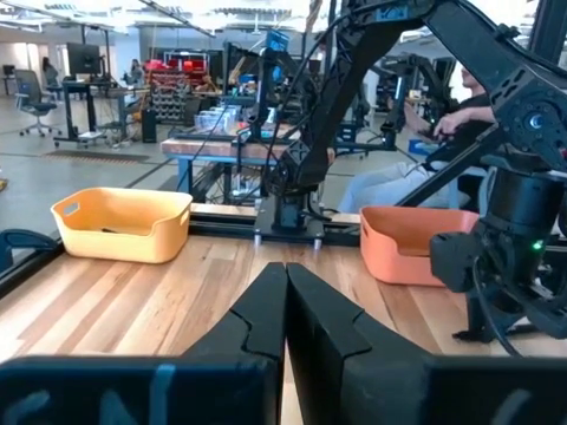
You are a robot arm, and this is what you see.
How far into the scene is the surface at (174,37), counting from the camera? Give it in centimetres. About 445 cm
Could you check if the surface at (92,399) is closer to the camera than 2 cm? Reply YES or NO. NO
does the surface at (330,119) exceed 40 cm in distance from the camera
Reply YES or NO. YES
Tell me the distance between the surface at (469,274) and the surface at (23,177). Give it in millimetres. About 4542 mm
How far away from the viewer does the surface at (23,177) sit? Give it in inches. About 151 in
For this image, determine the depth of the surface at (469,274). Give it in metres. About 0.41 m
